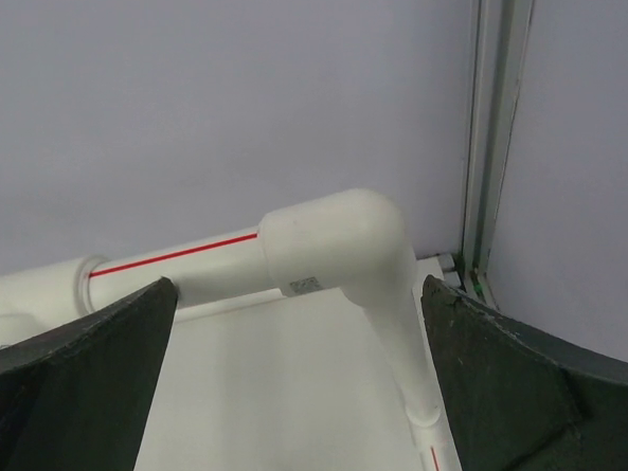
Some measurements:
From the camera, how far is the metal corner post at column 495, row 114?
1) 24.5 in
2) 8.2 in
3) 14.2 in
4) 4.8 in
3) 14.2 in
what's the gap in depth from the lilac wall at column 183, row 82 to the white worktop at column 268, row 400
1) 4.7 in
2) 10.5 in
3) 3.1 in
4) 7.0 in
4) 7.0 in
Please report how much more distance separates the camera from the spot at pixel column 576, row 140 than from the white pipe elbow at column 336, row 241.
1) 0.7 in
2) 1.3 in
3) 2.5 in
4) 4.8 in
4) 4.8 in
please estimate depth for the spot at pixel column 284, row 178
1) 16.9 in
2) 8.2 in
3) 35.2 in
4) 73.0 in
1) 16.9 in
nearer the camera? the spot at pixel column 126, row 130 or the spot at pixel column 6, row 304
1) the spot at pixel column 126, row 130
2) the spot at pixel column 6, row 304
2) the spot at pixel column 6, row 304
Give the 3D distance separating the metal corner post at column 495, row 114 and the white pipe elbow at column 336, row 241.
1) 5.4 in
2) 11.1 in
2) 11.1 in
